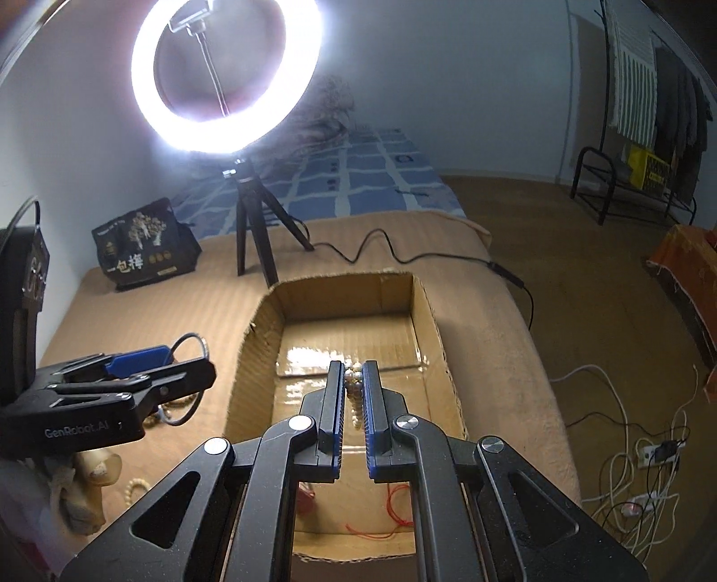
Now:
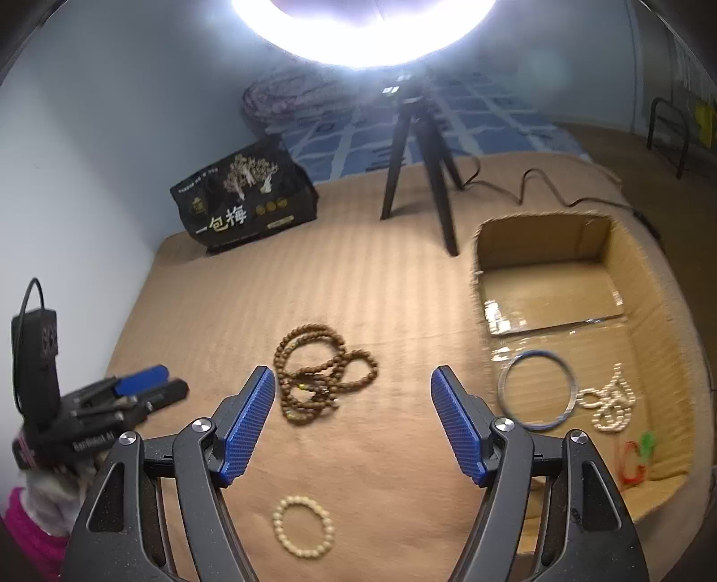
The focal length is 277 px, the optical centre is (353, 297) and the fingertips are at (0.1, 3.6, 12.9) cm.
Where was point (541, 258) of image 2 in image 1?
[343, 313]
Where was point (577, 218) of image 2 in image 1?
[372, 276]
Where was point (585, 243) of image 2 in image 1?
[389, 298]
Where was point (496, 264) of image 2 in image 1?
[301, 318]
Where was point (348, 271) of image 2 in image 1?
[199, 318]
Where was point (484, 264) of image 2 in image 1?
[289, 317]
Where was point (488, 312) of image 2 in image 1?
[280, 357]
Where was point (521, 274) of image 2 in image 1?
[322, 326]
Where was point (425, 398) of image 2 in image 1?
[221, 417]
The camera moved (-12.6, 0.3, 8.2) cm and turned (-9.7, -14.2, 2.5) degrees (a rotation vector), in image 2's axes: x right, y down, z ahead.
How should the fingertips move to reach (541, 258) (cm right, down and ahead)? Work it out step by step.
In image 1: (343, 313)
Lens distortion: too large to triangulate
Estimated depth ~ 23.5 cm
Right of the camera ~ 19.5 cm
Down from the camera ~ -4.0 cm
From the fingertips = (right, down, depth) - fingertips = (19.5, -4.0, 23.5) - (0.1, 3.6, 12.9) = (19.4, -7.6, 10.6) cm
Between the fingers? no
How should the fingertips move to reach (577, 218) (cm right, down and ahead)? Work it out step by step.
In image 1: (372, 276)
Lens distortion: too large to triangulate
Estimated depth ~ 19.2 cm
Right of the camera ~ 21.7 cm
Down from the camera ~ -7.6 cm
From the fingertips = (right, down, depth) - fingertips = (21.7, -7.6, 19.2) - (0.1, 3.6, 12.9) = (21.6, -11.2, 6.3) cm
Between the fingers? no
